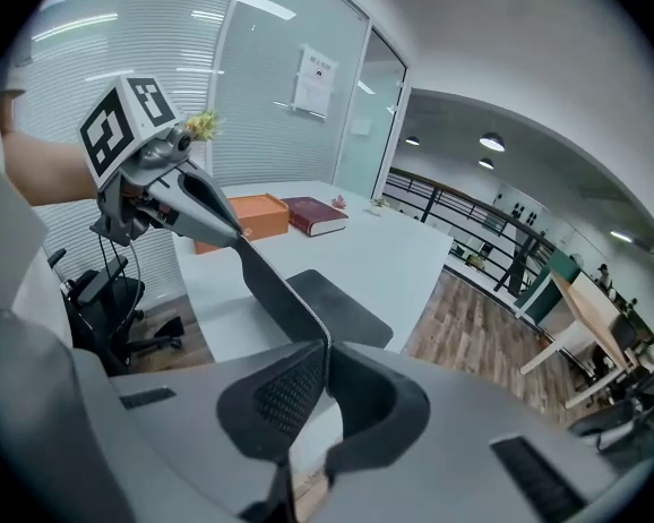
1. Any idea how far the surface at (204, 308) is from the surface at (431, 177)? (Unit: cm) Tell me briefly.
Straight-line distance, the surface at (204, 308) to the surface at (431, 177): 599.0 cm.
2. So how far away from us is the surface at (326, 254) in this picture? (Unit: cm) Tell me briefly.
The depth of the surface at (326, 254) is 42.6 cm.
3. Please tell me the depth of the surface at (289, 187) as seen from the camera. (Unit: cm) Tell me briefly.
The depth of the surface at (289, 187) is 92.5 cm.
